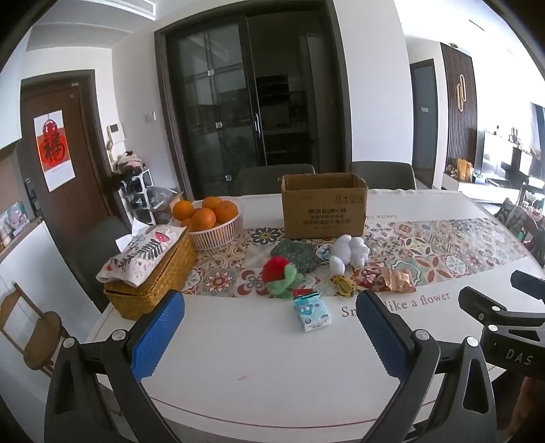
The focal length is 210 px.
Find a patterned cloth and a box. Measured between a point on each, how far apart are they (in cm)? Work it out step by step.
Patterned cloth: pixel (438, 249), depth ≈ 47.1 cm
Box: pixel (322, 205), depth ≈ 54.1 cm
Gap across the image ≈ 37.9 cm
Depth gap = 54.1 − 47.1 = 7.0 cm
Total distance = √(gap across the image² + depth gap²) = √(37.9² + 7.0²) = 38.5 cm
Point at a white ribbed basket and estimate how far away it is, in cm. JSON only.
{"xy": [216, 237], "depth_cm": 59.9}
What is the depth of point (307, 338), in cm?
34.3
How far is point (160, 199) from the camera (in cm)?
175.9
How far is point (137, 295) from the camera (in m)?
0.35
